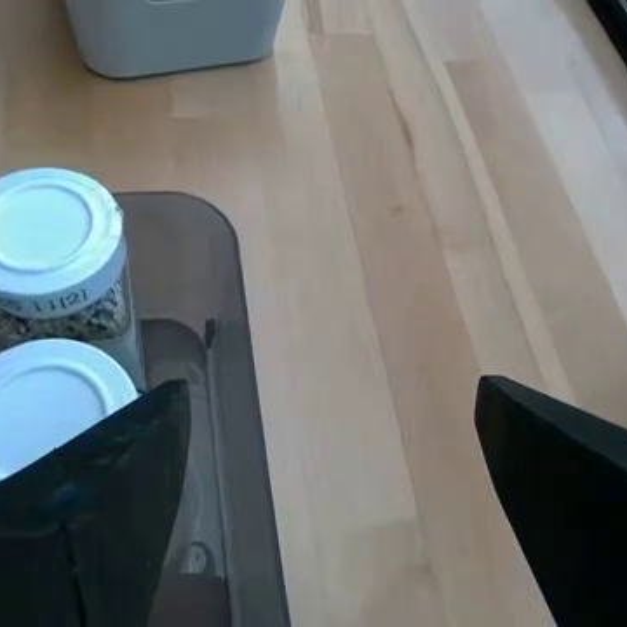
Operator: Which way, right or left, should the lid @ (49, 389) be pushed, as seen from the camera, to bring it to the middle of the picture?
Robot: Right
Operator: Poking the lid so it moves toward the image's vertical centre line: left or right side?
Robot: Left
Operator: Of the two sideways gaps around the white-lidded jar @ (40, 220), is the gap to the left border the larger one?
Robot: No
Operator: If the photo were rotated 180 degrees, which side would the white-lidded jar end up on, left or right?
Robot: Right
